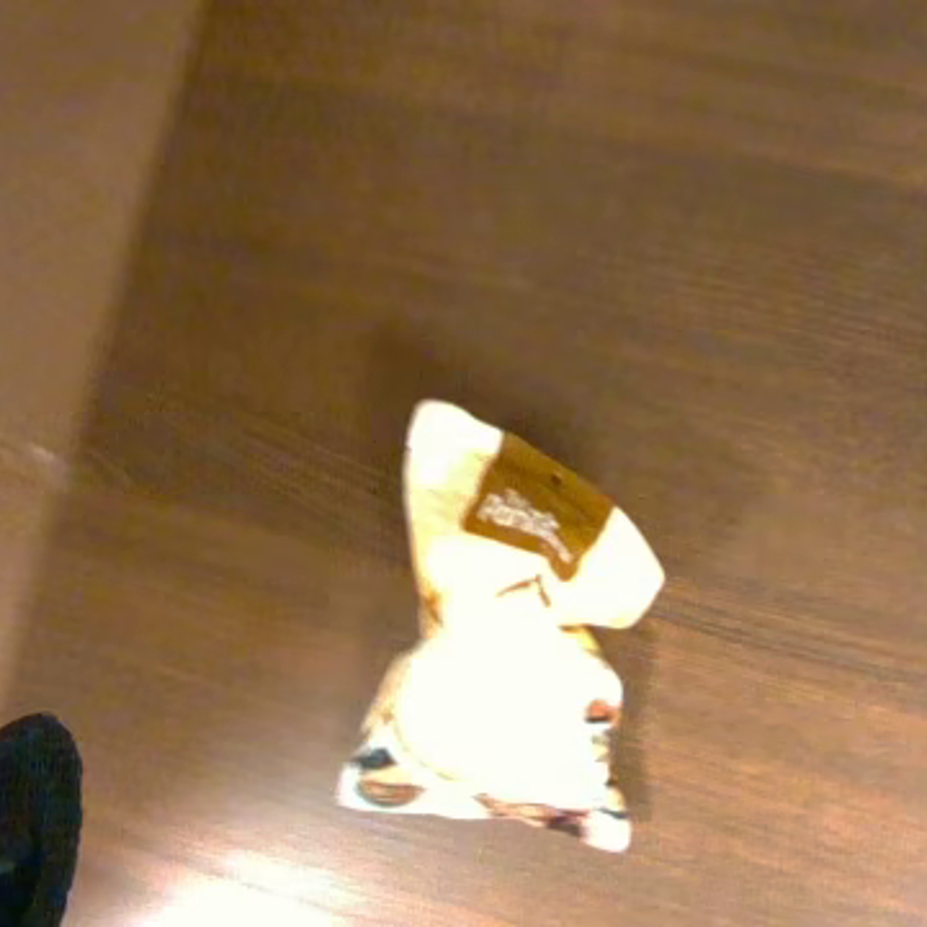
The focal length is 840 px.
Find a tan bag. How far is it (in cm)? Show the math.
Location: (508, 642)
Edge pixels: (483, 817), (543, 454)
Apparent size = √((543 - 483)² + (817 - 454)²) = 368 px
True size ≈ 19.7 cm
Depth = focal length · true size / apparent size = 840 · 19.7 / 368 = 45.0 cm
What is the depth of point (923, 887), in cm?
42.1
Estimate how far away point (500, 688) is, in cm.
42.2
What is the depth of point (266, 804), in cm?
47.7
